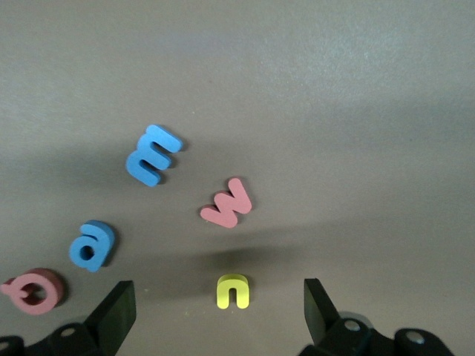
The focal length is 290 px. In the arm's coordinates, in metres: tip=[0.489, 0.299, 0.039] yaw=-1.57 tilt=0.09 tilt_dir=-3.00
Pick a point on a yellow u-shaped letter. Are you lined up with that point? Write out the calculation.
Yellow u-shaped letter: at (228, 282)
Going straight down, the gripper lands at: (222, 248)
Offset right in the picture ≈ 0.004 m
Offset up in the picture ≈ -0.023 m
Picture right, in the arm's axes = (cos(yaw), sin(yaw)) = (cos(-1.57), sin(-1.57)) = (0.001, -1.000)
Picture up, in the arm's axes = (-sin(yaw), cos(yaw)) = (1.000, 0.001)
Move = offset right × picture right + offset up × picture up = 0.004 × (0.001, -1.000) + (-0.023) × (1.000, 0.001) = (-0.023, -0.004) m
Goal = tip + move = (0.489, 0.299) + (-0.023, -0.004) = (0.466, 0.295) m
Distance to move = √((-0.023)² + (-0.004)²) = 0.023 m
Lined up (within 0.02 m)? 0.023 ≥ 0.02, so no
